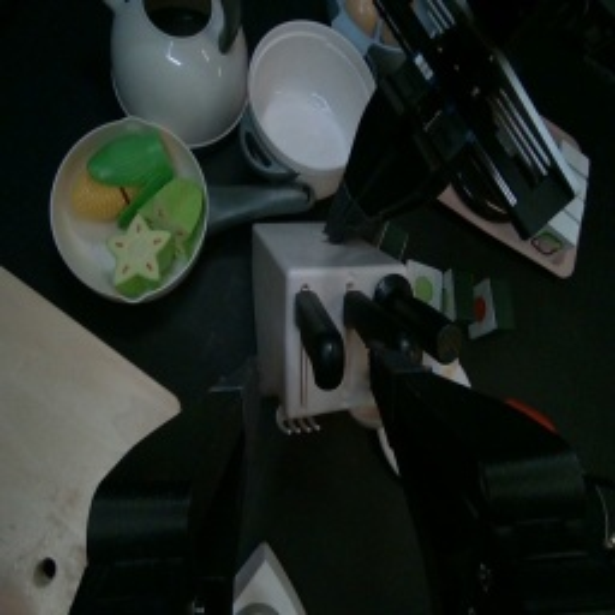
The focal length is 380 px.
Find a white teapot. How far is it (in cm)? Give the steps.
Position in the image: (178, 49)
Opposite edges: (111, 74), (246, 74)
Apparent span = 246 − 111 = 135 px
True span ≈ 10.9 cm
Distance from the camera = focal length × true span / apparent span = 380 × 10.9 / 135 = 30.7 cm
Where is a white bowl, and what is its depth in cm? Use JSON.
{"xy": [313, 97], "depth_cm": 36.4}
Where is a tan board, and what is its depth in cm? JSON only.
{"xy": [54, 445], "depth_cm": 17.1}
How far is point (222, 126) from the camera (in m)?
0.326
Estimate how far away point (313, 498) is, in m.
0.295
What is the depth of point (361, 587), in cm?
28.8
